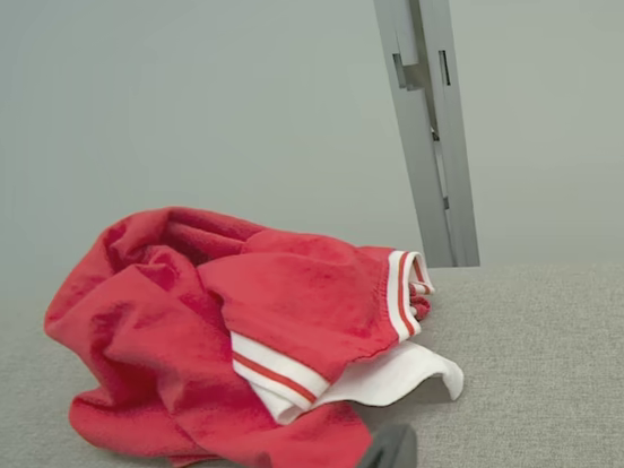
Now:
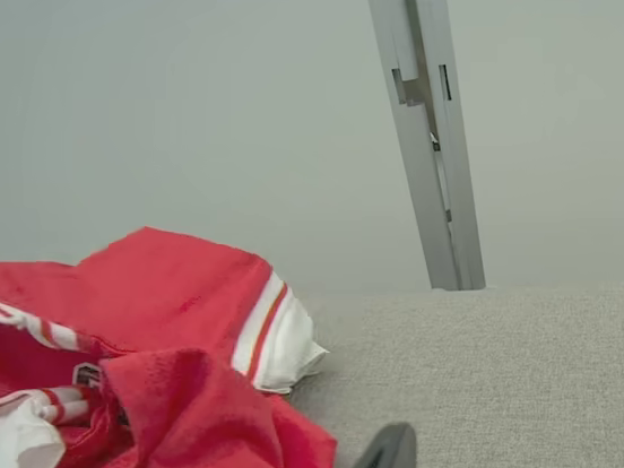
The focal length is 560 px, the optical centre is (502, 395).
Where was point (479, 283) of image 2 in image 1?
[475, 261]
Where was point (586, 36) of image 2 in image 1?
[581, 26]
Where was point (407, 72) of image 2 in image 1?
[407, 57]
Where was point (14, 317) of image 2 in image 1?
moved
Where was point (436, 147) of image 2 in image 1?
[435, 137]
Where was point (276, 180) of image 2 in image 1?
[277, 161]
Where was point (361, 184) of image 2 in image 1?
[360, 167]
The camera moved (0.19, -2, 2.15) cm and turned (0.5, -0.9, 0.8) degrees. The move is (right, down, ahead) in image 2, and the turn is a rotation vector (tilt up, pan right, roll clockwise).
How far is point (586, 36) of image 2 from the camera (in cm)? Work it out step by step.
In image 1: (581, 26)
Lens distortion: small
With the camera's turn undone = (581, 26) rotated by (-0.5, 0.9, -0.8) degrees = (584, 31)
Disparity in y = 31 − 36 = -5 px, too small to triangulate
Estimated depth ≈ 57.2 cm
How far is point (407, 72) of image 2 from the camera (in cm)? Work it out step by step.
In image 1: (407, 57)
Lens distortion: small
With the camera's turn undone = (407, 57) rotated by (-0.5, 0.9, -0.8) degrees = (412, 66)
Disparity in y = 66 − 72 = -6 px, too small to triangulate
Estimated depth ≈ 61.2 cm
